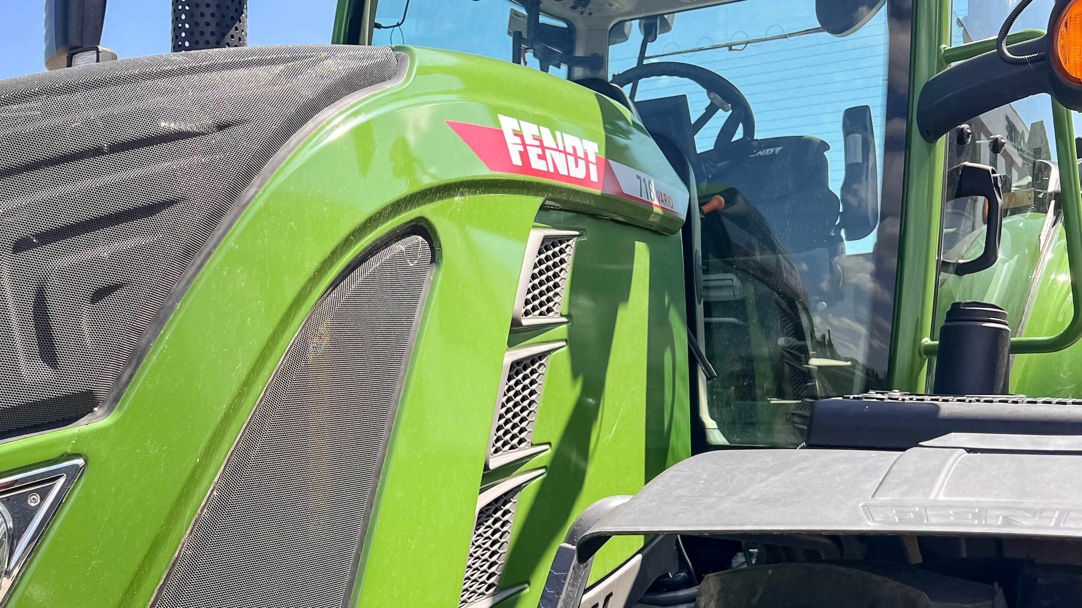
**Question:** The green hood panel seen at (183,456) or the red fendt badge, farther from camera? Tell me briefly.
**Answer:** Probably the red fendt badge.

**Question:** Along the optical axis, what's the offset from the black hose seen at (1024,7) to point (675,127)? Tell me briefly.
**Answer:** 0.65 meters more distance.

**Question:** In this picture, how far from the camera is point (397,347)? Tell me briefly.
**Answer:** Close to 2.29 meters.

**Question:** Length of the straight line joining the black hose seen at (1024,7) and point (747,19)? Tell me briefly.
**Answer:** Looks like 0.67 meters.

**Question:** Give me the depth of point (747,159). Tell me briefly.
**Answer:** Roughly 3.08 meters.

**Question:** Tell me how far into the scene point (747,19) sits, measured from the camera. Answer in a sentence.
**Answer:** Point (747,19) sits about 3.13 meters away.

